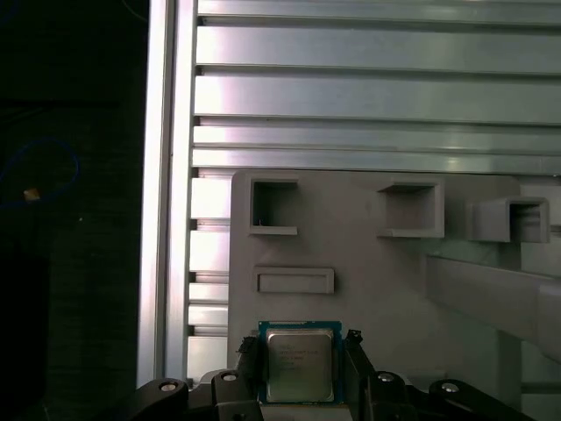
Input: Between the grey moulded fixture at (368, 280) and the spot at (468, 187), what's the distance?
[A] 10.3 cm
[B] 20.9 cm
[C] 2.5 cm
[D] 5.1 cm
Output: A
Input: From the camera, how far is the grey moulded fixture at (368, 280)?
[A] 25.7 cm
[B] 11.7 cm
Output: A
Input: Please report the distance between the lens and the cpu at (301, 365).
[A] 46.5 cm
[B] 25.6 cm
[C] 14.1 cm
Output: C
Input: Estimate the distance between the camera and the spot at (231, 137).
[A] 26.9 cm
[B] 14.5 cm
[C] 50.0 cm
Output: A
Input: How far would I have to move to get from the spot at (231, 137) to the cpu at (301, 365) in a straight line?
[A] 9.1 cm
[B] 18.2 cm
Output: B
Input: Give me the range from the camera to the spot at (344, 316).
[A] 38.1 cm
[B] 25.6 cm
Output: B
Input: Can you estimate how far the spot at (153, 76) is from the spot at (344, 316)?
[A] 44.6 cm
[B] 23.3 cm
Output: B
